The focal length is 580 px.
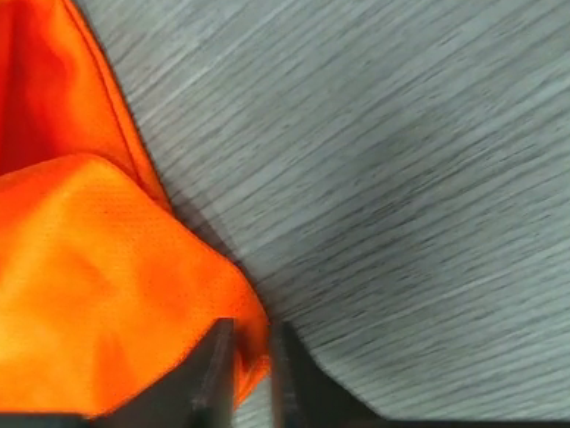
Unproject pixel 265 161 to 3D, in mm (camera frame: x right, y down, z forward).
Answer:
(-5, -13, 145)

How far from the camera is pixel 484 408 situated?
0.133 metres

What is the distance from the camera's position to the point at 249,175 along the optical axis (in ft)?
0.484

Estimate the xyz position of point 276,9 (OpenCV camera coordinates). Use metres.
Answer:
(-0.002, -0.047, 0.138)

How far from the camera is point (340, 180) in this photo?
13.8 centimetres

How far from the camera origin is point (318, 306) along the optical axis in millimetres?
146

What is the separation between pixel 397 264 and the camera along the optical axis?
0.136 m

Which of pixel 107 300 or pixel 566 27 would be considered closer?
pixel 566 27

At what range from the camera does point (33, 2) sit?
149 mm

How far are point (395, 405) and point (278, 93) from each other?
0.082 metres

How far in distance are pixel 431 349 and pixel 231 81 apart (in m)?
0.081

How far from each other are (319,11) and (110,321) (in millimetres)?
94

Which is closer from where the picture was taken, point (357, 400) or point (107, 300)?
point (357, 400)

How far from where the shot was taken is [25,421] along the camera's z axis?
1.32 inches

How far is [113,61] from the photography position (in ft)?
0.517

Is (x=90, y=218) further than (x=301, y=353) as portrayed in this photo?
Yes

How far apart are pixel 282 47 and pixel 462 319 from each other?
0.076 metres

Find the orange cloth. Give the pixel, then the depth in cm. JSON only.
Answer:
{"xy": [8, 281], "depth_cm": 14.8}
